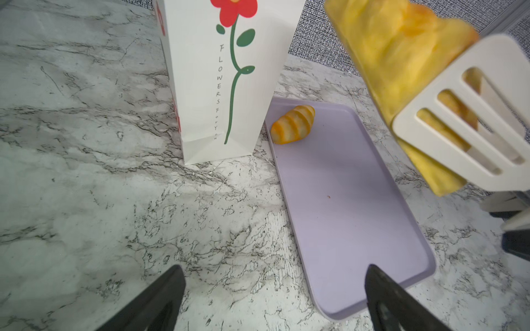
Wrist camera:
Input: How far must the end effector travel sideways and vertically to aim directly at the white paper bag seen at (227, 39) in centimeters? Use signs: + is right and down.
Output: [-3.7, -11.0]
Input: Does the end effector need a leftward or rightward shift to align with the lilac tray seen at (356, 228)?
Output: right
Input: Relative to the gripper, is the striped croissant on the left? True or false?
Output: false
Input: What's the distance from my viewpoint to the white paper bag in centimeters?
Output: 16.1
Input: How far forward is the striped croissant, measured from the fingertips along where the gripper points in centimeters?
Output: 28.0
Input: how far forward must the claw go to be level with the lilac tray
(Unit: centimeters)
Output: 18.3
